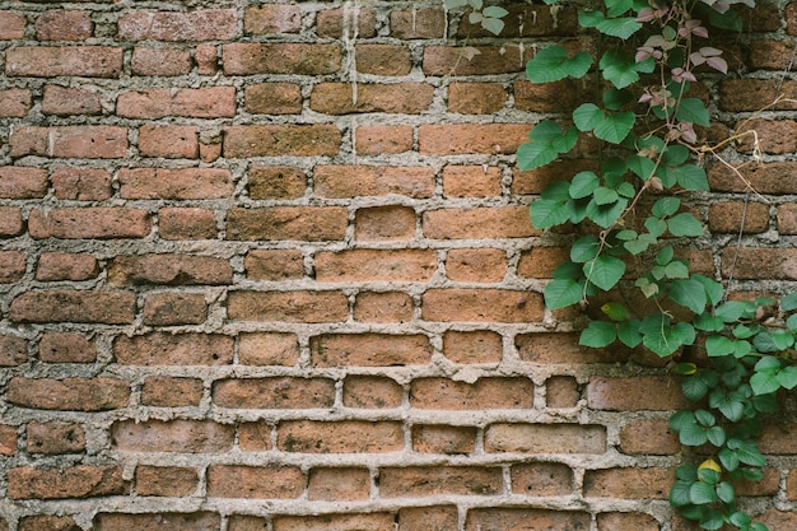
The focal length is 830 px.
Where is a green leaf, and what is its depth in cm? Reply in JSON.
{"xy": [557, 65], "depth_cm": 141.3}
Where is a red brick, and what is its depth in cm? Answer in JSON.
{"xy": [340, 437], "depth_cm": 148.3}
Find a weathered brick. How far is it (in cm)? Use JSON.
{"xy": [74, 307], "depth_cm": 148.2}
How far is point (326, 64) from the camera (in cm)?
147.9
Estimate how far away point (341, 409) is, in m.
1.478
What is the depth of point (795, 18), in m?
1.472
